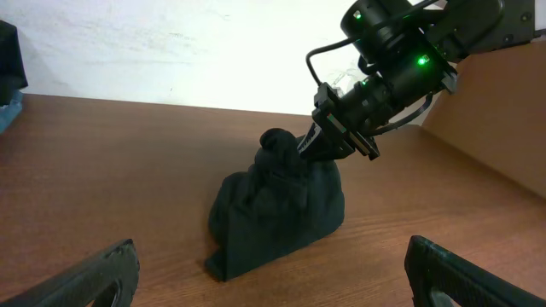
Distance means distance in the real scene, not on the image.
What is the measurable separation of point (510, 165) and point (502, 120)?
139mm

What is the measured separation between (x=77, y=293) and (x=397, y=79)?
317 millimetres

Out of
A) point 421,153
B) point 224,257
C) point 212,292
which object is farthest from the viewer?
point 421,153

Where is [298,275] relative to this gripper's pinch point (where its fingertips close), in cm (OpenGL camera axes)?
(2.8, -10.2, -21.4)

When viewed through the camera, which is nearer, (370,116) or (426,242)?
(426,242)

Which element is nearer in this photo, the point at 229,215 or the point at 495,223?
the point at 229,215

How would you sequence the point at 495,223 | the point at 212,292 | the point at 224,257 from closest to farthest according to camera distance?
the point at 212,292, the point at 224,257, the point at 495,223

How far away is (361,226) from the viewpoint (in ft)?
1.378

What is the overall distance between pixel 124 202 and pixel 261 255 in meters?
0.175

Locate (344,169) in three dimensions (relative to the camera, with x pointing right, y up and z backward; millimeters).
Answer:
(144, -30, -569)

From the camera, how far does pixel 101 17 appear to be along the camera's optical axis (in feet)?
1.529

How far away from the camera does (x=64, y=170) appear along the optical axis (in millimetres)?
345

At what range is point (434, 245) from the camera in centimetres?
8.3

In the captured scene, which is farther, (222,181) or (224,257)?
(222,181)

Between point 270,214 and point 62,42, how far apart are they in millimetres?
457

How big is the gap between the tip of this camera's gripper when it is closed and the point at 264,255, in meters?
0.233

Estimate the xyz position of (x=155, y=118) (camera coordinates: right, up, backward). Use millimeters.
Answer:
(-226, 68, -528)

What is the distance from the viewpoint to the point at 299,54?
0.669 m

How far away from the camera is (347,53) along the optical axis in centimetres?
72.9

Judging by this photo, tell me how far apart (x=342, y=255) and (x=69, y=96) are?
0.546 metres

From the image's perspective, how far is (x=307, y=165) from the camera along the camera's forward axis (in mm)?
374

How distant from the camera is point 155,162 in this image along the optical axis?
1.351 ft

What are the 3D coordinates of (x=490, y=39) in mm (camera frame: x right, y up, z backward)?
(194, 103, -245)

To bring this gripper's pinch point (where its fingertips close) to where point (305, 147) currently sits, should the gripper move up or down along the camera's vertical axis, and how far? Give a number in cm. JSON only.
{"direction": "up", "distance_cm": 4.3}

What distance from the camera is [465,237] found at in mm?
474

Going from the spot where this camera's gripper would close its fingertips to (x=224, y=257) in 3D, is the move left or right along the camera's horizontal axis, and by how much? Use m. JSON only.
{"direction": "left", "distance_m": 0.051}

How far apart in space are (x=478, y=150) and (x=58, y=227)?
3.574 feet
